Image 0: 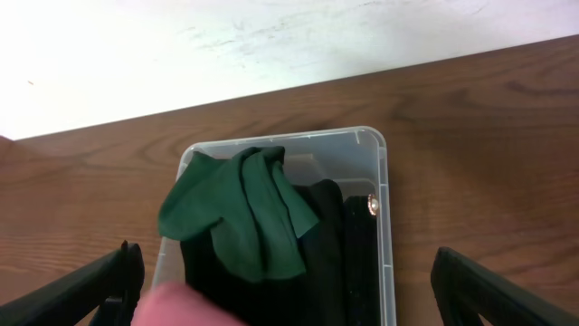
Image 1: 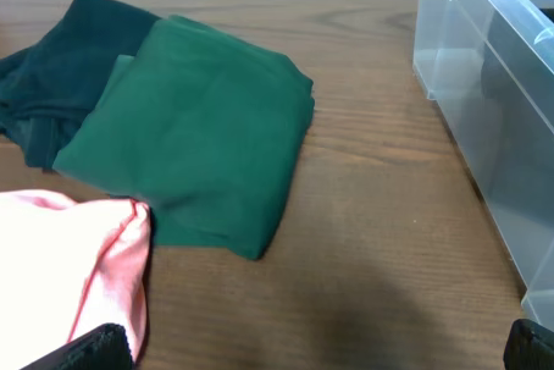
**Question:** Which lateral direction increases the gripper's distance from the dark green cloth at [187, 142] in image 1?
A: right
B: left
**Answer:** A: right

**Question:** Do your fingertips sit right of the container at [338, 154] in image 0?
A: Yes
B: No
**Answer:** B: No

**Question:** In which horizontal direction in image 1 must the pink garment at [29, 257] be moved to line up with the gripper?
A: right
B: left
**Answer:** A: right

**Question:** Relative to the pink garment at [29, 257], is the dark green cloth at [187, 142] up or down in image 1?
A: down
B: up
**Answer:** B: up

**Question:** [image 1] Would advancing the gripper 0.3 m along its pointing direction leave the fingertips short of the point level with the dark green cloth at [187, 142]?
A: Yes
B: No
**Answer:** B: No

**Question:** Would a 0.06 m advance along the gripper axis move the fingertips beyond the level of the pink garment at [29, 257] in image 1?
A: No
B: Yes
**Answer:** A: No

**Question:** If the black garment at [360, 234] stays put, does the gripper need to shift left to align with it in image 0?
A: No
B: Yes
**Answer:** A: No

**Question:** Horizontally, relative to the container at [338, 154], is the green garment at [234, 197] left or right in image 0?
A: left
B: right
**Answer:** A: left

